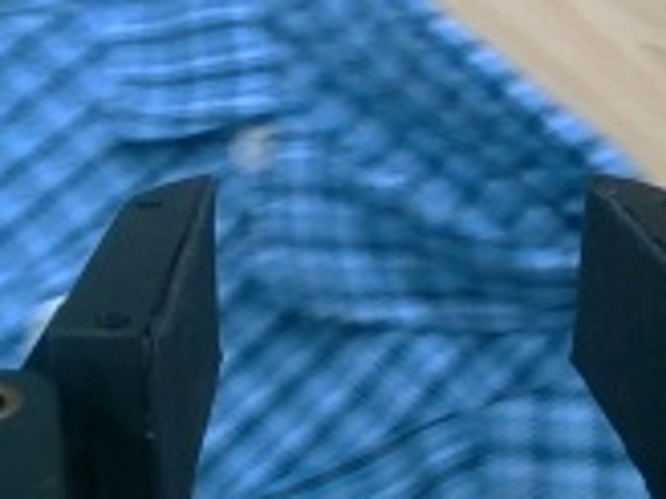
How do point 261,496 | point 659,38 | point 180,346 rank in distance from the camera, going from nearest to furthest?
point 180,346
point 261,496
point 659,38

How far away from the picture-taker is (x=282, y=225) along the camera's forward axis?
0.571ft

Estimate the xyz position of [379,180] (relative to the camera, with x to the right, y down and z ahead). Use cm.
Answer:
(0.9, -1.4, 18.1)

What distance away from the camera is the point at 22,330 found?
171 millimetres

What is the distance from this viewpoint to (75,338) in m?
0.07

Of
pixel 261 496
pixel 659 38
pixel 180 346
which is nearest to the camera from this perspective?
pixel 180 346

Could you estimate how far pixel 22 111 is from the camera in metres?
0.19

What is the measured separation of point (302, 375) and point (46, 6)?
0.342 feet

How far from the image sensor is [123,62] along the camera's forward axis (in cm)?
19.6

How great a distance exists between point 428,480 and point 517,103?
0.08 metres

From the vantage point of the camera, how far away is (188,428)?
0.276 feet

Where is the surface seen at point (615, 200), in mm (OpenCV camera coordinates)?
(30, -5, 94)

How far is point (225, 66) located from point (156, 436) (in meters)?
0.13

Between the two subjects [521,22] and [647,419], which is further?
[521,22]

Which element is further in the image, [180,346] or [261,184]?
[261,184]

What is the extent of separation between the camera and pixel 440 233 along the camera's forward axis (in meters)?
0.18

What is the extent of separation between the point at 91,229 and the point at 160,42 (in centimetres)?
4.7

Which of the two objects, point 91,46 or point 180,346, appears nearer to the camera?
point 180,346

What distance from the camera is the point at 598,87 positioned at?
8.89 inches

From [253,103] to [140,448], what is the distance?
0.422ft

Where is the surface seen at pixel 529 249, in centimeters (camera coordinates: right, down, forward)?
(4.0, 0.0, 18.2)

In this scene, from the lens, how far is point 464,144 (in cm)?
18.9
